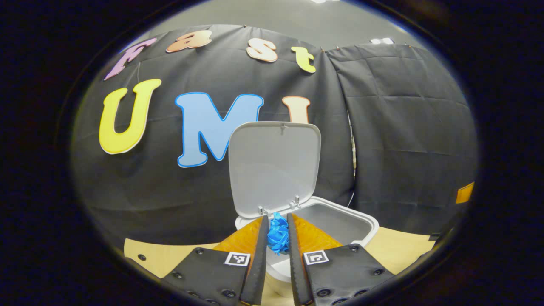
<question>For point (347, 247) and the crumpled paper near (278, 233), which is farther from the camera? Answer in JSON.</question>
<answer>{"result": "crumpled paper near (278, 233)"}</answer>
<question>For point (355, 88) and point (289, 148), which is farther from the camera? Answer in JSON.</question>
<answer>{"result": "point (355, 88)"}</answer>
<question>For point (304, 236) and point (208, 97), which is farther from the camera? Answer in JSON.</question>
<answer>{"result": "point (208, 97)"}</answer>
